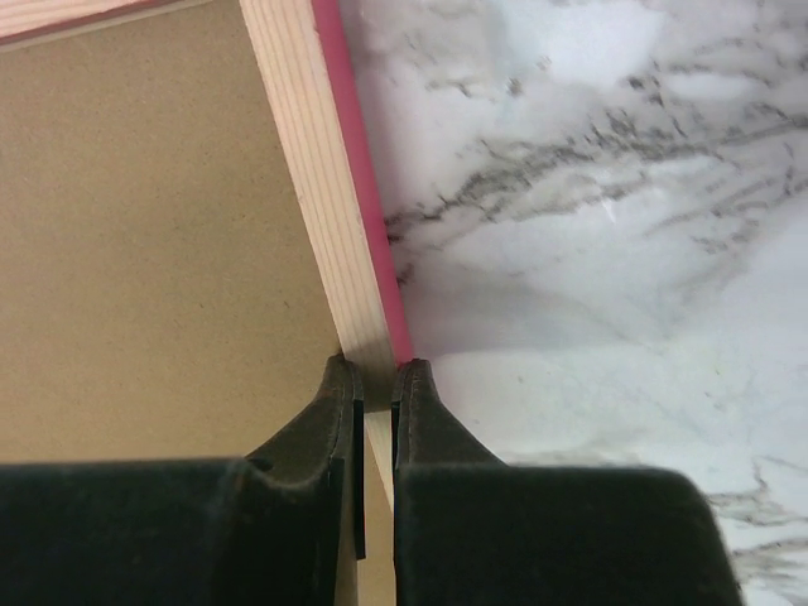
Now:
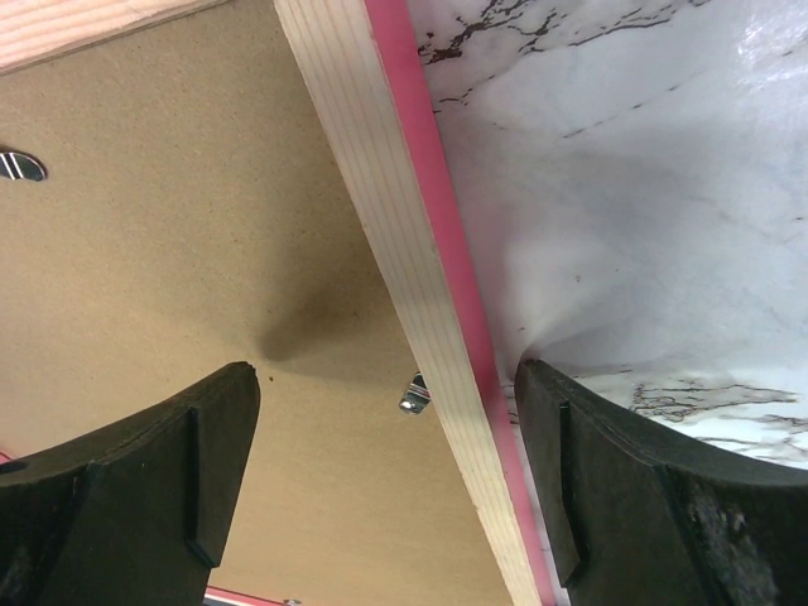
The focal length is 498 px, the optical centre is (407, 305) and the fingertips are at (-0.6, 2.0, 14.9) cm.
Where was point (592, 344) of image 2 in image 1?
[533, 433]
